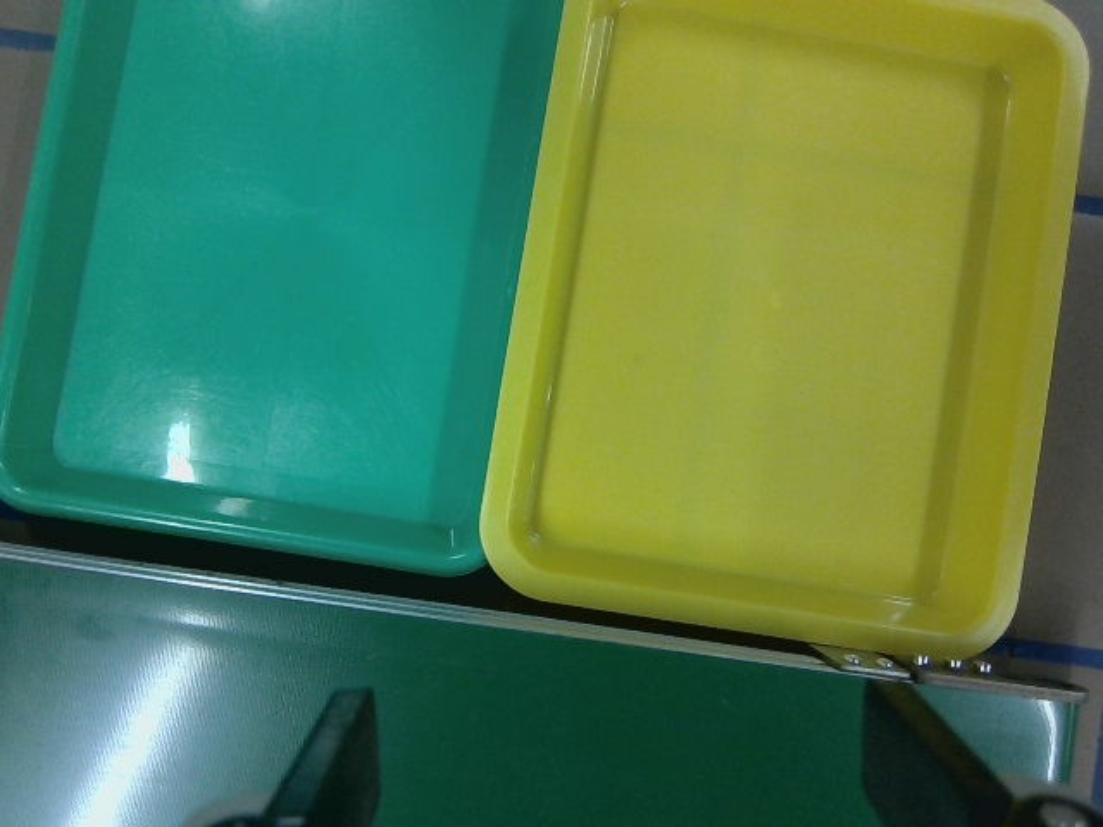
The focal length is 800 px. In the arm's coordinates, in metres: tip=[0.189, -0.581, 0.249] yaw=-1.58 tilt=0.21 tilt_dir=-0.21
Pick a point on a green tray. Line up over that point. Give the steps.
Green tray: at (259, 259)
Where the gripper would land: (564, 581)
Offset right in the image ≈ -0.149 m
Offset up in the image ≈ 0.163 m
Image right, in the arm's axes = (cos(yaw), sin(yaw)) = (cos(-1.58), sin(-1.58)) = (-0.009, -1.000)
Image up, in the arm's axes = (-sin(yaw), cos(yaw)) = (1.000, -0.009)
Move = offset right · image right + offset up · image up = -0.149 · (-0.009, -1.000) + 0.163 · (1.000, -0.009) = (0.164, 0.148) m
New position = tip + move = (0.189, -0.581) + (0.164, 0.148) = (0.353, -0.433) m
Length of the move = √(0.164² + 0.148²) = 0.221 m
Lined up before moving (within 0.02 m)? 0.221 ≥ 0.02, so no
